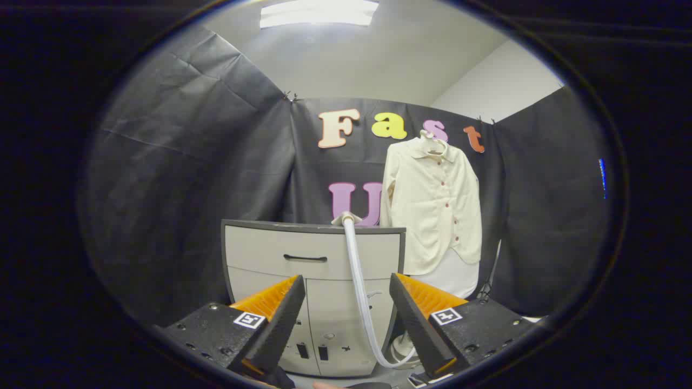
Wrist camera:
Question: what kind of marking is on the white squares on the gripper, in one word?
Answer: fiducial

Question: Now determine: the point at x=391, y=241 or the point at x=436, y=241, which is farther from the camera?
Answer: point at x=436, y=241

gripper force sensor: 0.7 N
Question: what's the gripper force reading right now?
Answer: the gripper force sensor reads 0.7 N.

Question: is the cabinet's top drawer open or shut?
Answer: the top drawer is shut.

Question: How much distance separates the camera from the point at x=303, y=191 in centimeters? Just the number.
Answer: 93.0

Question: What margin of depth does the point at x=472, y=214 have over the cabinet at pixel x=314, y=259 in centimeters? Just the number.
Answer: 18.4

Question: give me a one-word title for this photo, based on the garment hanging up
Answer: shirt

